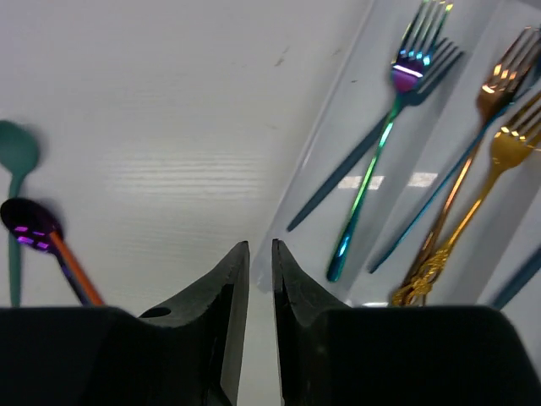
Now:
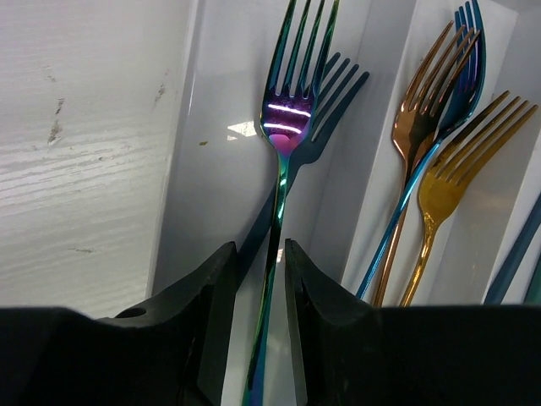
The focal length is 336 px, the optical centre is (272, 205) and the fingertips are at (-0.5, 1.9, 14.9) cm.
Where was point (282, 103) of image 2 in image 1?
[404, 66]
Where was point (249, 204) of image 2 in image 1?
[368, 122]
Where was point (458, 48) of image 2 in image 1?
[537, 37]
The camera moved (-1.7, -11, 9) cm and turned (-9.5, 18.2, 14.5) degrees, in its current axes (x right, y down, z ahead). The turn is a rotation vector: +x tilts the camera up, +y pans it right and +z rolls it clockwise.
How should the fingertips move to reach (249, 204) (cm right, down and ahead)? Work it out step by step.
Match in image 1: (368, 122)
Lens distortion: small
With the camera's turn undone = (368, 122) rotated by (9.5, -18.2, -14.5) degrees = (230, 54)
Disparity in y = 54 − 204 = -150 px
Pixels from centre = 54 − 205 = -151 px
Depth = (focal length × move down − pixels from centre × move ahead) / disparity = (336 × (-11) − (-151) × 9) / (-150) = (-3696 − (-1359)) / (-150) = -2337 / (-150) = 15.6 cm
Right of the camera = (x − centre x) × depth / focal length = (249 − 272) × 15.6 / 336 = -1.1 cm
Down from the camera = (y − centre y) × depth / focal length = (204 − 205) × 15.6 / 336 = 0.0 cm
From the fingertips = (right, down, depth) − fingertips = (-1.1, 0.0, 15.6) − (-0.5, 1.9, 14.9) = (-0.6, -1.9, 0.7) cm
Between the fingers? no
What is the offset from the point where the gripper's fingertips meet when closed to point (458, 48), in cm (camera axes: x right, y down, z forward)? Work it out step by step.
Match in image 1: (537, 37)
Lens distortion: small
With the camera's turn undone = (537, 37) rotated by (9.5, -18.2, -14.5) degrees = (363, -52)
Disparity in y = -52 − 48 = -100 px
Pixels from centre = -52 − 205 = -257 px
Depth = (focal length × move down − pixels from centre × move ahead) / disparity = (336 × (-11) − (-257) × 9) / (-100) = (-3696 − (-2313)) / (-100) = -1383 / (-100) = 13.8 cm
Right of the camera = (x − centre x) × depth / focal length = (458 − 272) × 13.8 / 336 = 7.6 cm
Down from the camera = (y − centre y) × depth / focal length = (48 − 205) × 13.8 / 336 = -6.4 cm
From the fingertips = (right, down, depth) − fingertips = (7.6, -6.4, 13.8) − (-0.5, 1.9, 14.9) = (8.1, -8.3, -1.1) cm
Between the fingers? no
